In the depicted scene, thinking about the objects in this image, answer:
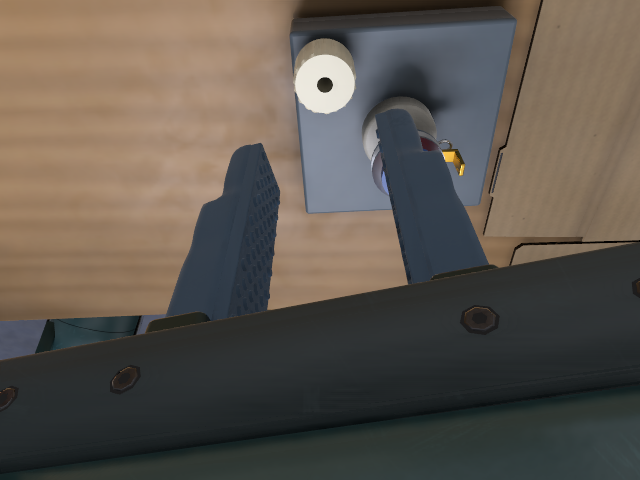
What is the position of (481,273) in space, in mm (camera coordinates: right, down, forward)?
(23, 5, 65)

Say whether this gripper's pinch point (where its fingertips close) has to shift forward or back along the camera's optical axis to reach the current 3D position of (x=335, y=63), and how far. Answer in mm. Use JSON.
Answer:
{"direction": "forward", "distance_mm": 39}

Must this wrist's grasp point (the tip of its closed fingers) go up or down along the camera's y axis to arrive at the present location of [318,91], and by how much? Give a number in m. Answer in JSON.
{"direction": "up", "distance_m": 0.036}

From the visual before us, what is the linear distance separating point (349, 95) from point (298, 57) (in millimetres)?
28

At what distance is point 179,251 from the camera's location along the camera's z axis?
0.317 m

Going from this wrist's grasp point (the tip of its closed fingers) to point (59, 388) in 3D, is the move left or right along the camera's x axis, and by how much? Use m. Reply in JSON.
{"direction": "left", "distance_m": 0.041}

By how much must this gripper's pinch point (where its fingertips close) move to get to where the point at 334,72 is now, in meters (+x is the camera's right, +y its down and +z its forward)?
(0.004, -0.042, 0.041)

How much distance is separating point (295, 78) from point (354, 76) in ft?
0.081

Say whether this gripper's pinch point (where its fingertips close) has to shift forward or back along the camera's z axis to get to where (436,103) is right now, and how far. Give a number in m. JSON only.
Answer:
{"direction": "forward", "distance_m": 0.073}

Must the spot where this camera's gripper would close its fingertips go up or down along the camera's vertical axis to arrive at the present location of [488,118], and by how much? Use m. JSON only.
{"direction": "up", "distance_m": 0.032}

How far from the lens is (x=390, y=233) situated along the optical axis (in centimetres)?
30.8

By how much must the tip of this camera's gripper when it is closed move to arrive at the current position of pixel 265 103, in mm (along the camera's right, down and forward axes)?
(-31, -46, 100)

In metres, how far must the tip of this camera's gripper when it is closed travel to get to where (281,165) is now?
0.128

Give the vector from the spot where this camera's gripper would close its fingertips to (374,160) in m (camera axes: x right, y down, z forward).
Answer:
(0.022, -0.007, 0.051)

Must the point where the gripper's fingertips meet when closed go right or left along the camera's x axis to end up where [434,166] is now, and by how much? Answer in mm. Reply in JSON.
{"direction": "right", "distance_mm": 26}

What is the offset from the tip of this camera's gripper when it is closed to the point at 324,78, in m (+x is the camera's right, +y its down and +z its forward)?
(0.000, -0.046, 0.060)

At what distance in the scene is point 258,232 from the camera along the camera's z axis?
12.1 cm

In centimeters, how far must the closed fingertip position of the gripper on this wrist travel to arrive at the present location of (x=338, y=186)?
10.4

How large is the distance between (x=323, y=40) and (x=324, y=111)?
3.0cm

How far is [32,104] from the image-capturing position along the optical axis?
0.250 meters
